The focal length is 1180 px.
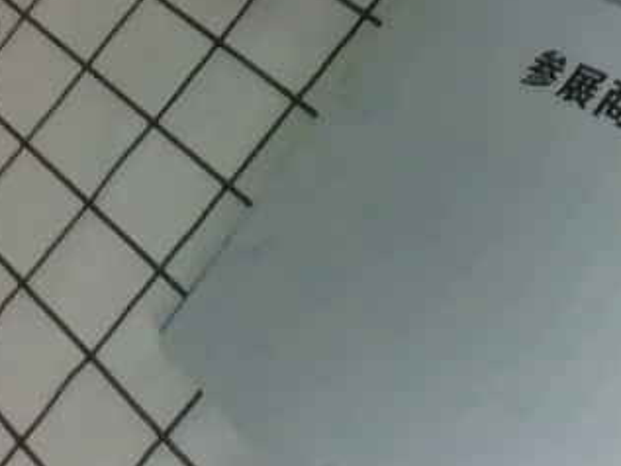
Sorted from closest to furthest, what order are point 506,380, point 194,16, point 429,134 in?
point 506,380
point 429,134
point 194,16

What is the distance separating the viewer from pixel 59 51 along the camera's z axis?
505mm

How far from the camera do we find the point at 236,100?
449mm

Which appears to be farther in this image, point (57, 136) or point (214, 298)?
point (57, 136)

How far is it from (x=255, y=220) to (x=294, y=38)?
0.073m

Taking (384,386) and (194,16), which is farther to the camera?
(194,16)

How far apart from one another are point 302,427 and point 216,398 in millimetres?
36

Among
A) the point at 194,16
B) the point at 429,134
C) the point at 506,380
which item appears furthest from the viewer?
the point at 194,16

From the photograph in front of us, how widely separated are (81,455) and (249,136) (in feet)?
0.424

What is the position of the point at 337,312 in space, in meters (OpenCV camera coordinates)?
(0.009, 0.026, 0.391)

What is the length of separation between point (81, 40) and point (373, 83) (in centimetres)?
14.3

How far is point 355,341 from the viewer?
38.3cm

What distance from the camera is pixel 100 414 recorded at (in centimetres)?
42.6

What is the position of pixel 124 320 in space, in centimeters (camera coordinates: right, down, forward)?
(-6.8, 3.2, 43.7)

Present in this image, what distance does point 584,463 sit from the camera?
1.088 ft

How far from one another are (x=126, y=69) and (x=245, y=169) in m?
0.080

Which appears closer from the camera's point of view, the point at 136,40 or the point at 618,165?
the point at 618,165

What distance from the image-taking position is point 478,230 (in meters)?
0.377

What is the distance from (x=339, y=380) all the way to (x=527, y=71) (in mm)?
119

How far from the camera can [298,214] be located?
16.33 inches

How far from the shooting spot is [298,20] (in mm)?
449

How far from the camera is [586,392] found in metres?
0.339

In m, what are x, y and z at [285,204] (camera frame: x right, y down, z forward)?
(-0.009, -0.010, 0.419)
